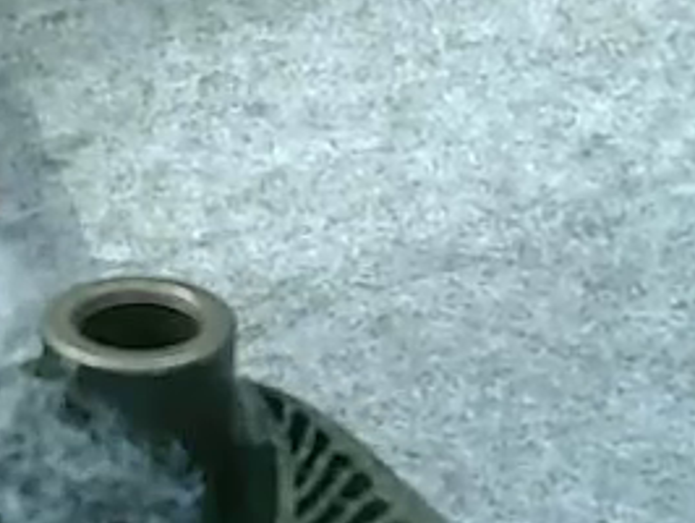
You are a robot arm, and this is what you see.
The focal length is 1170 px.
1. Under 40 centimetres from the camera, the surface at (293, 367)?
yes
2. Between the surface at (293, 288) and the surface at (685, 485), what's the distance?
7.6 centimetres
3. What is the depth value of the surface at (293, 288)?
22.9 centimetres
